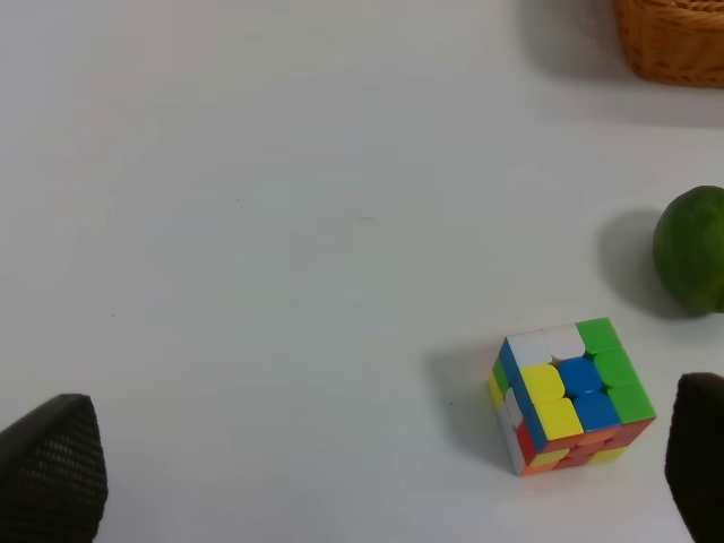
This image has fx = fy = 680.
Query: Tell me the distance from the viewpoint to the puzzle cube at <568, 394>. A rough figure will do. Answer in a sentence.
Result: The puzzle cube at <568, 394> sits 27 centimeters from the camera.
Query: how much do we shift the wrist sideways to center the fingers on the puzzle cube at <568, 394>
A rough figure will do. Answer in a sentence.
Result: I need to move sideways to line up with the puzzle cube at <568, 394>, and the move is 8 centimeters right.
